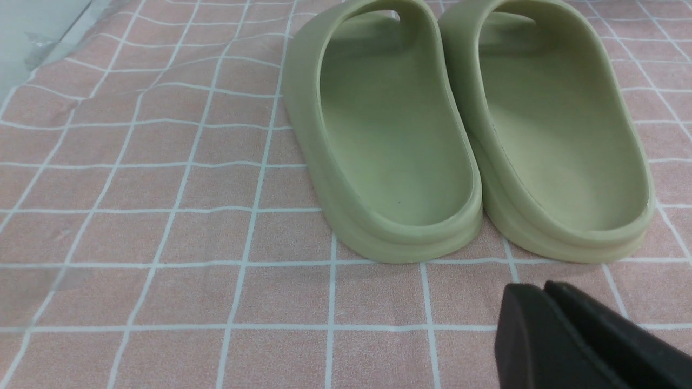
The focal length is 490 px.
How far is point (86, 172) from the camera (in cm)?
31.5
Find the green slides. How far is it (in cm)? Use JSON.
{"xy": [461, 137], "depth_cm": 28.2}
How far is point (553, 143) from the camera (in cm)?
30.1
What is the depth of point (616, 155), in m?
0.282
